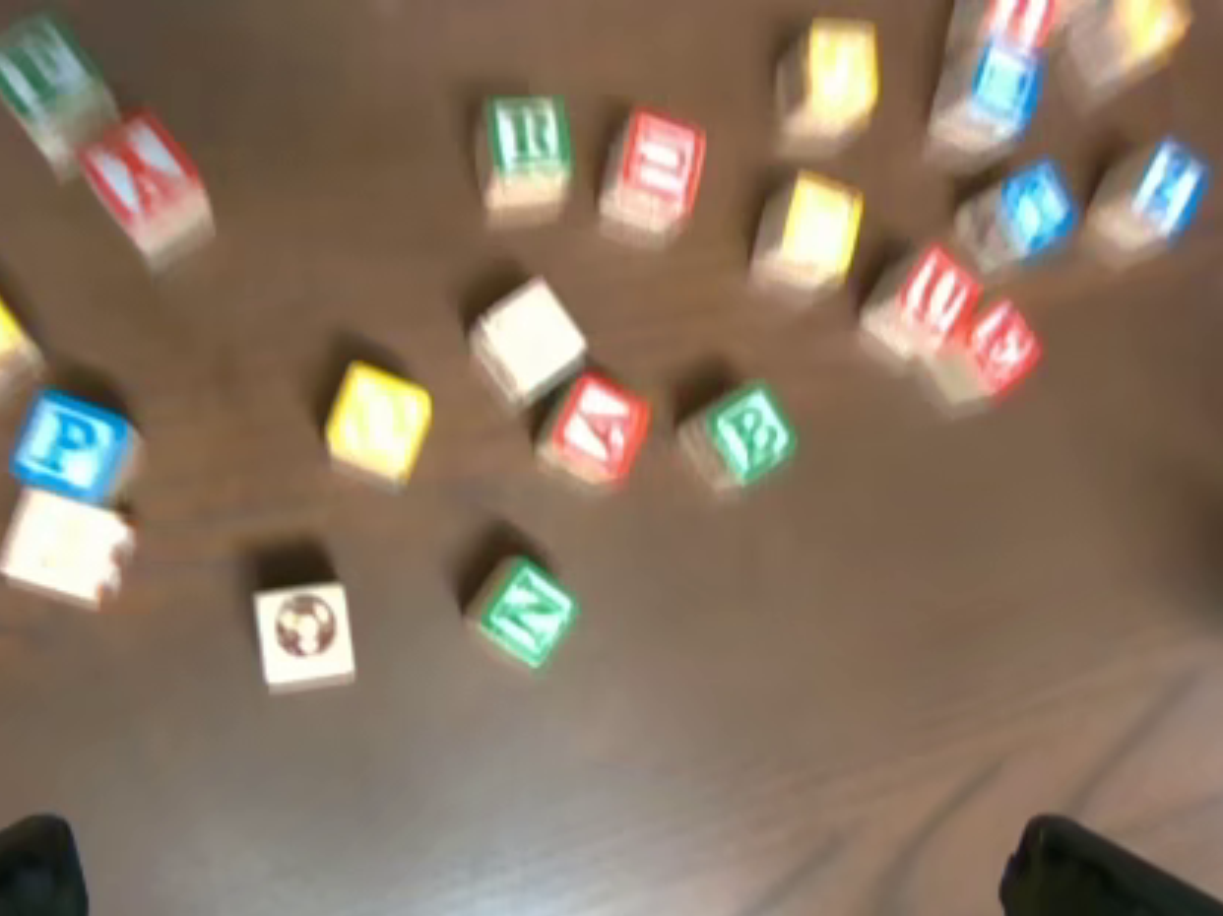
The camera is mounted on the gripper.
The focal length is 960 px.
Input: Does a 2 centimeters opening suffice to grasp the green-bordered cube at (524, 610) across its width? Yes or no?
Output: no
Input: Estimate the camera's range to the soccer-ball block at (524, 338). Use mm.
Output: Its depth is about 350 millimeters.
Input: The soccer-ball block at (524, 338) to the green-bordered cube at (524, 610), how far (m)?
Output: I'd say 0.099 meters.
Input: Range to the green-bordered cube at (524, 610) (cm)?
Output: It's about 34.7 centimeters away.
